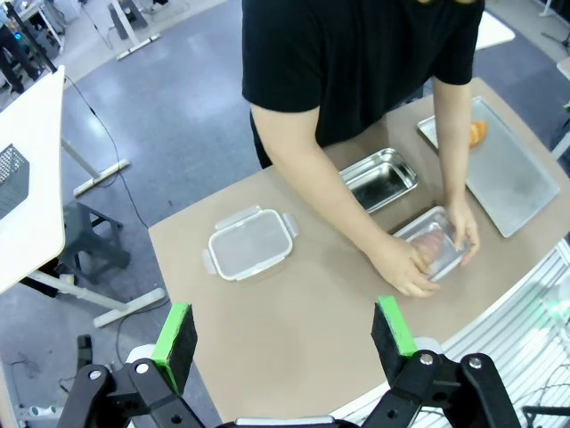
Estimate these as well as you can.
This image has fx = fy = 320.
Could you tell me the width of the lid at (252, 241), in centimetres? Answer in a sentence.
The lid at (252, 241) is roughly 21.7 centimetres across.
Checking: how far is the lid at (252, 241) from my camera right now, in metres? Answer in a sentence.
The distance between the lens and the lid at (252, 241) is 0.761 metres.
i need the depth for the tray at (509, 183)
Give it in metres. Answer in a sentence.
The camera sees the tray at (509, 183) at a depth of 0.756 metres.
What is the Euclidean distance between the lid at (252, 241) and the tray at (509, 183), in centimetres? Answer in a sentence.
The estimated distance from the tray at (509, 183) to the lid at (252, 241) is 72.9 centimetres.
